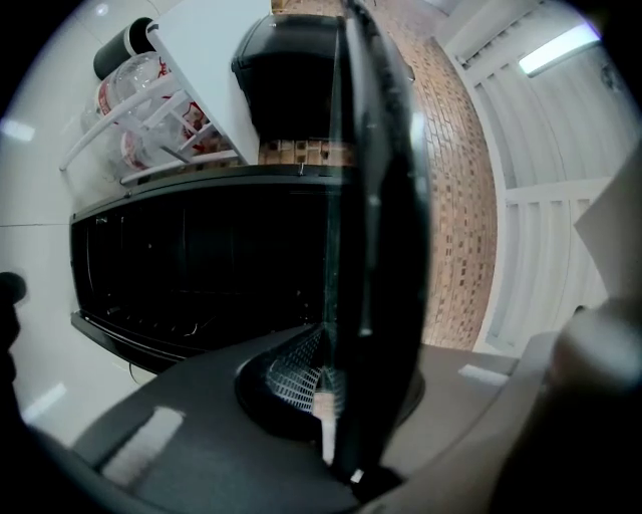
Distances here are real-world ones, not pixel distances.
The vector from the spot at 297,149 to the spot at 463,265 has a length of 118.0 centimetres.
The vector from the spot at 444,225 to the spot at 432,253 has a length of 18.6 centimetres.
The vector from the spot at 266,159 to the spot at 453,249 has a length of 112.0 centimetres.
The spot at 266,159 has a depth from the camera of 57.0 centimetres.
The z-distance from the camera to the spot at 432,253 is 72.9 centimetres.
